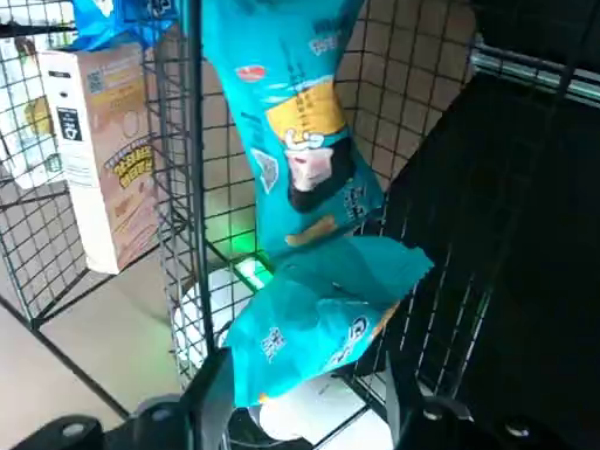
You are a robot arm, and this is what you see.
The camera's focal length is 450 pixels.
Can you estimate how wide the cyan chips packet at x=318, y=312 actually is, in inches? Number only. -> 1.8
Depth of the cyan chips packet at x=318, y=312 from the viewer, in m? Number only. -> 0.162
